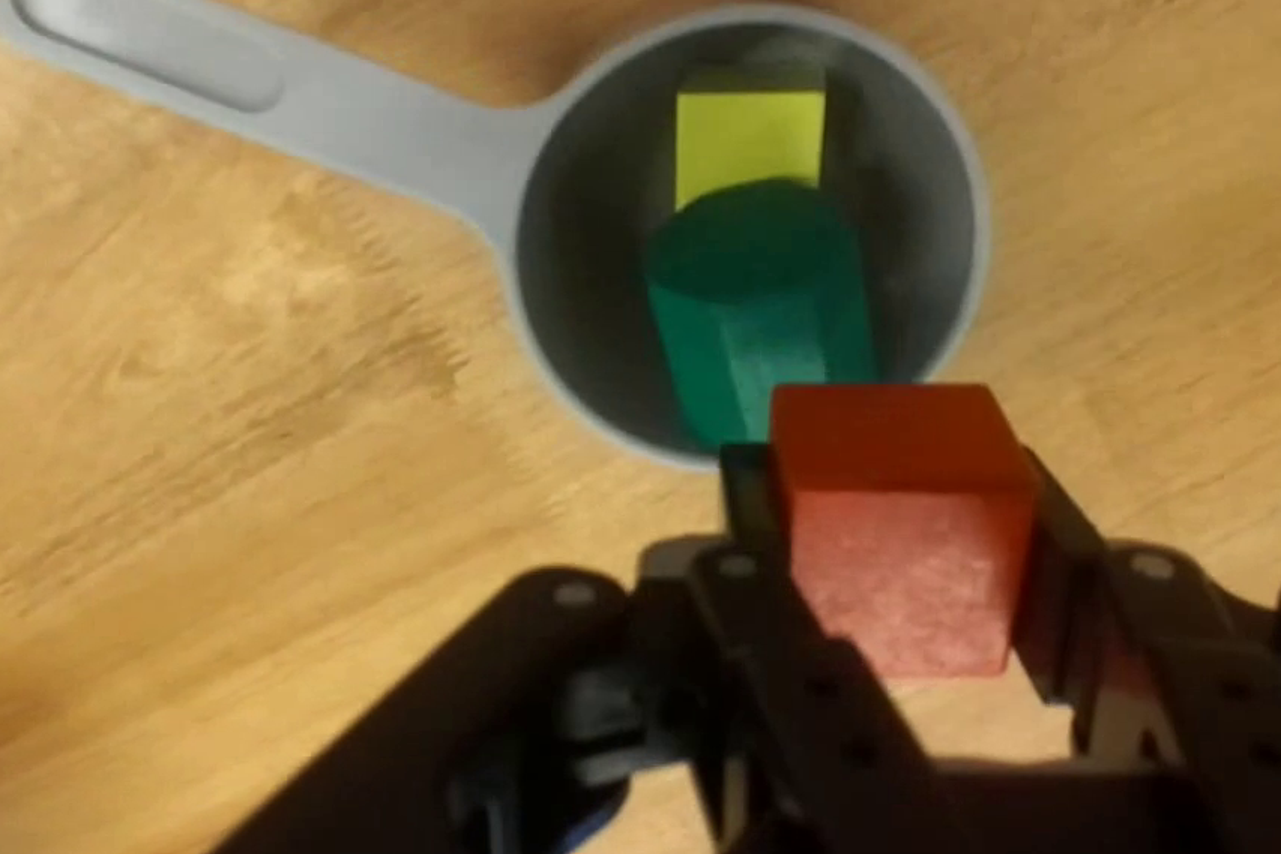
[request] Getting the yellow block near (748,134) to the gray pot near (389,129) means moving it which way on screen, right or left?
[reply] Left.
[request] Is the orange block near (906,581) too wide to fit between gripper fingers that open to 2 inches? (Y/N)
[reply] N.
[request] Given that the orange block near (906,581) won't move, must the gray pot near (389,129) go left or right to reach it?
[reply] Right.
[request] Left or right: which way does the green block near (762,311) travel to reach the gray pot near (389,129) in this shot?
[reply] Left.
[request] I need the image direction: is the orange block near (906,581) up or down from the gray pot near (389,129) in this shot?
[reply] Down.
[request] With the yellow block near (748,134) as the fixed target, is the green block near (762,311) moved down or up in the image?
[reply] Up.
